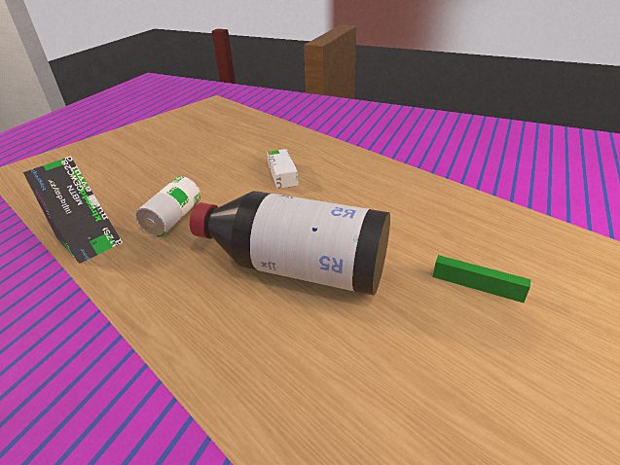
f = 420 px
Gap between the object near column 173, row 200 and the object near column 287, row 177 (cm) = 8.2 cm
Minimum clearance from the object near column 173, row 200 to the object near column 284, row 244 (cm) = 4.0 cm
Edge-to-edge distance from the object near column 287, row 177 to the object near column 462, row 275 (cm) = 18.6 cm
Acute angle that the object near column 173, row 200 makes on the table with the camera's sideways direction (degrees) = 70°
